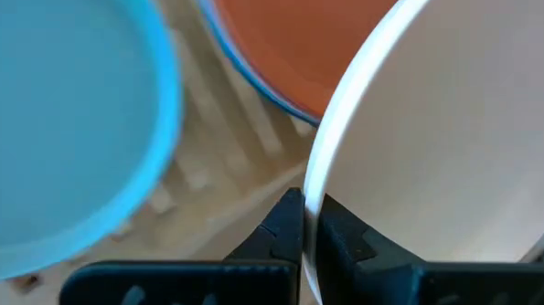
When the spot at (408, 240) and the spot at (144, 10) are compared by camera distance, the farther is the spot at (144, 10).
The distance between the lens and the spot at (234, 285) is 3.5 cm.
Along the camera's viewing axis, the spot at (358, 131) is 10.0 cm out.
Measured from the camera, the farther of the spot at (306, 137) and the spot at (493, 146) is the spot at (306, 137).
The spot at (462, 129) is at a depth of 12.2 cm.
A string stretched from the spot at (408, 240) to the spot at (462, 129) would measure 5.6 cm.
